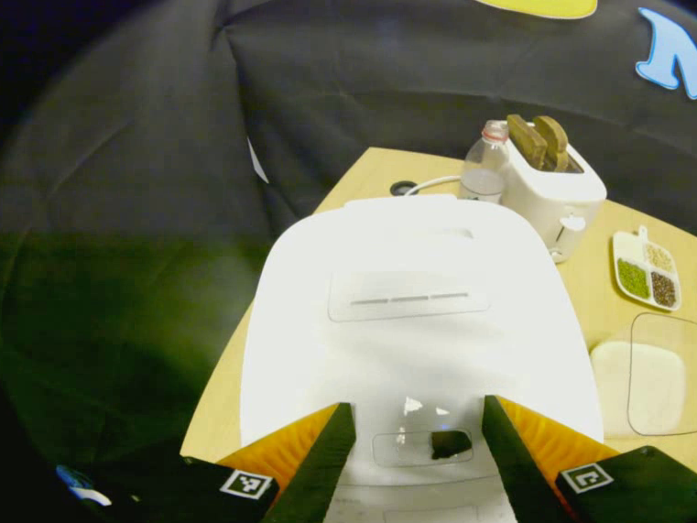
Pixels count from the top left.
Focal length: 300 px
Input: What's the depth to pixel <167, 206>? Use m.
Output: 0.631m
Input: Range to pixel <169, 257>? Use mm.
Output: 687mm
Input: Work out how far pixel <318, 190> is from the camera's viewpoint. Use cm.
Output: 91.3cm
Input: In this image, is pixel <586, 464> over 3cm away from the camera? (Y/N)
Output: Y
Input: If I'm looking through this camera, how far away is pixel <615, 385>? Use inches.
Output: 9.6in
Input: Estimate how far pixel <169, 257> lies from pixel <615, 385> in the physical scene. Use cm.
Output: 98.5cm
